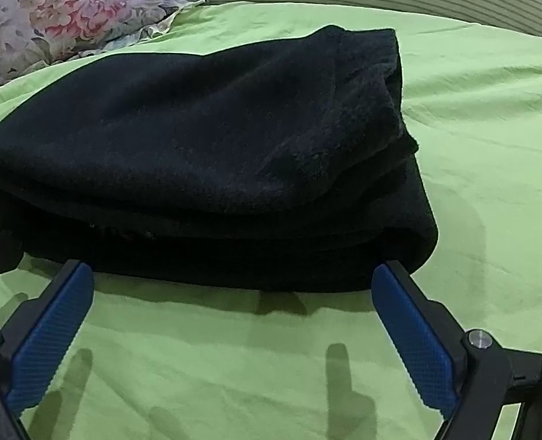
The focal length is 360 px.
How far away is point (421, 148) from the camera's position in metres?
0.229

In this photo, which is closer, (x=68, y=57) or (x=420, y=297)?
(x=420, y=297)

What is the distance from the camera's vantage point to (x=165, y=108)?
0.546ft

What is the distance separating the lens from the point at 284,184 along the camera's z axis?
120 millimetres

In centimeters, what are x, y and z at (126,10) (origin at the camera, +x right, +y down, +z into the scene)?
(-21.7, -31.3, 44.6)

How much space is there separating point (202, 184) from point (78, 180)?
5.3 centimetres

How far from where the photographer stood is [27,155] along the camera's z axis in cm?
13.5

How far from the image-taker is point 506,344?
0.125 meters

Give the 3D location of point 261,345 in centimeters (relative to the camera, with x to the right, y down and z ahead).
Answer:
(-0.3, 5.0, 13.7)

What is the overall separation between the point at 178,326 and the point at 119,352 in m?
0.028

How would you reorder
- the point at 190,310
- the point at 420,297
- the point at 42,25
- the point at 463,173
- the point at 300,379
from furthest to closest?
the point at 42,25, the point at 463,173, the point at 190,310, the point at 300,379, the point at 420,297

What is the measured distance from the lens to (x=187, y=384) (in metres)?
0.126

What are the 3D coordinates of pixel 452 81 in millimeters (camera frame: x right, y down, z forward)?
(170, -118, 282)

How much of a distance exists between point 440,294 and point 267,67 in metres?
0.130

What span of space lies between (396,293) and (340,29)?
0.392 feet

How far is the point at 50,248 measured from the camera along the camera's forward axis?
163 millimetres

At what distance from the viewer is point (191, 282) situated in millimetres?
156

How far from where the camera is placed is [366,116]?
0.110 m

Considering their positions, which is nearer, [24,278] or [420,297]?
[420,297]

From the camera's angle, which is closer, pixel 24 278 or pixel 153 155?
pixel 153 155

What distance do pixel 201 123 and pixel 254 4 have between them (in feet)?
1.317

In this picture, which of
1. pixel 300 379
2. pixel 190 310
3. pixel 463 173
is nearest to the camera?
pixel 300 379

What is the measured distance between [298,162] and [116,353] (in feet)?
0.347
